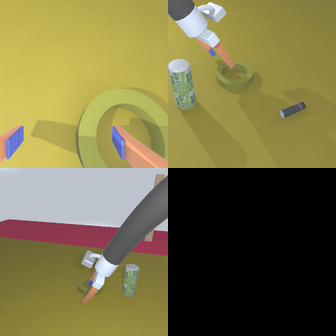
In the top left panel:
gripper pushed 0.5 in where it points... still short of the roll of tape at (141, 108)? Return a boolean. True
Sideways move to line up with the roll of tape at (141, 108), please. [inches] 3.4 in to the right
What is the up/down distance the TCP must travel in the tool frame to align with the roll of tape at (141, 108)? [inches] 0.8 in up
